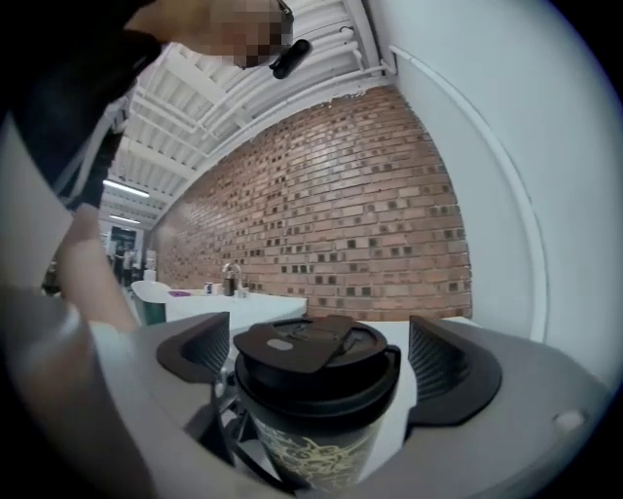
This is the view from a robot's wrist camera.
the brick wall at (x=341, y=214) z distance from camera: 0.803 m
3D distance between the brick wall at (x=341, y=214) and the spot at (x=292, y=261): 0.400 m
nearer of the spot at (x=295, y=157) and the spot at (x=447, y=197): The spot at (x=447, y=197)
line length the spot at (x=361, y=289) to the spot at (x=447, y=197): 0.643 m
depth at the spot at (x=387, y=204): 0.702 m
larger camera distance the spot at (x=202, y=321) or the spot at (x=314, y=142): The spot at (x=314, y=142)
farther item, the spot at (x=292, y=261) vs the spot at (x=361, y=289): The spot at (x=292, y=261)
